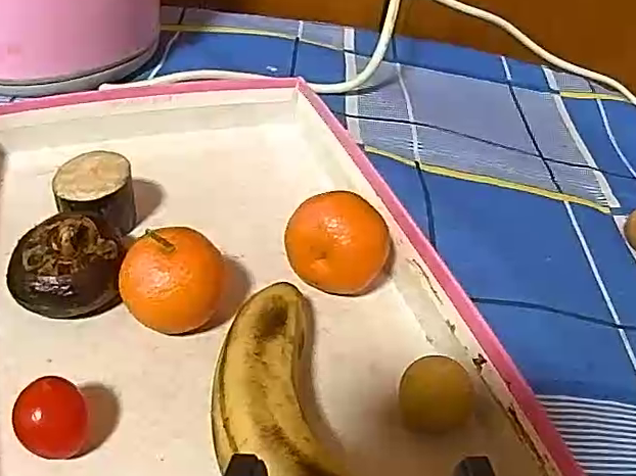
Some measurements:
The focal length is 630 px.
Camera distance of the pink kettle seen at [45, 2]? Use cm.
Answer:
30.3 cm
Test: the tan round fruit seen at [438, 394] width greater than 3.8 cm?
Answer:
no
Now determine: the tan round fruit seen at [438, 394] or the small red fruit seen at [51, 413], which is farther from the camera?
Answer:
the tan round fruit
